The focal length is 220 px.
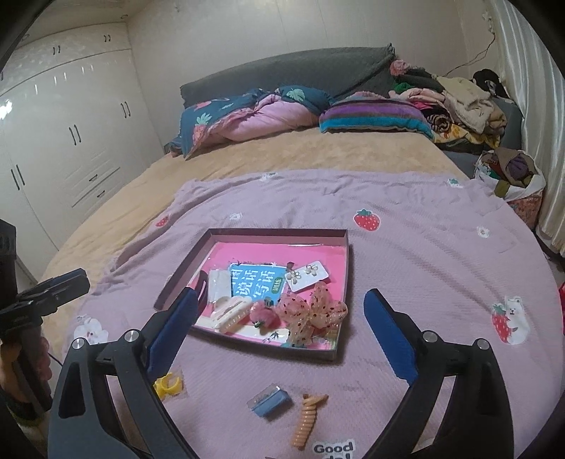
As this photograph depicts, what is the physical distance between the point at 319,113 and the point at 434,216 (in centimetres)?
100.3

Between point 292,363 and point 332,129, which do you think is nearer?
point 292,363

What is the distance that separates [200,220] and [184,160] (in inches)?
38.27

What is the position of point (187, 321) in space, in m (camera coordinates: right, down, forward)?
(-0.046, 0.045, 0.095)

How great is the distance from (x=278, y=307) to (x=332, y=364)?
0.113 m

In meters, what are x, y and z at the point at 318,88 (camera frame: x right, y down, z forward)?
(0.334, -1.260, 1.583)

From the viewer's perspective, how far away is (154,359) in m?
0.061

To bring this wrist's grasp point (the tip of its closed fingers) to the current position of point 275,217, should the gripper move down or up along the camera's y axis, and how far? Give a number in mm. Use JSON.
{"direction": "up", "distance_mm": 70}

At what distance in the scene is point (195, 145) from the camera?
4.053ft

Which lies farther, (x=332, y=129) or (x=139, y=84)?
(x=139, y=84)

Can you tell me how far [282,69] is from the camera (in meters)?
1.568

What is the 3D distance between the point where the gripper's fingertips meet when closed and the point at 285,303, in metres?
0.179

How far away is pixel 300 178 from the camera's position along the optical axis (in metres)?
0.632

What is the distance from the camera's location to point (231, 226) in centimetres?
51.0

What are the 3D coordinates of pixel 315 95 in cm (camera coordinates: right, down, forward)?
(20.6, -80.5, 109.1)

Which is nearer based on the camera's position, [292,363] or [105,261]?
[292,363]

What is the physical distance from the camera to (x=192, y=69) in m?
1.776

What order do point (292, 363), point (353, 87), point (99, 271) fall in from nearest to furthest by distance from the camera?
point (292, 363) < point (99, 271) < point (353, 87)

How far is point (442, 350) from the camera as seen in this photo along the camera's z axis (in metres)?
0.055

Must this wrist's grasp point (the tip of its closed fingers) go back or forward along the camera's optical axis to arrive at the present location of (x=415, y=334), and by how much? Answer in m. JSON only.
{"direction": "back", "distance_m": 0.061}

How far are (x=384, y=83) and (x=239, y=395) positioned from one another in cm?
213.8

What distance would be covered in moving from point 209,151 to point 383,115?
3.466 ft

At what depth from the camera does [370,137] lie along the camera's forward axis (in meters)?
0.893

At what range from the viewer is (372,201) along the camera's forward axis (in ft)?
1.577

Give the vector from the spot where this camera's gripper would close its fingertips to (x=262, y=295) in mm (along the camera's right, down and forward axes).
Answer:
(-31, 68, 216)

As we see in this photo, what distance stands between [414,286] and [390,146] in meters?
0.705

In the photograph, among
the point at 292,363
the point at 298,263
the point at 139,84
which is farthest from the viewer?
the point at 139,84
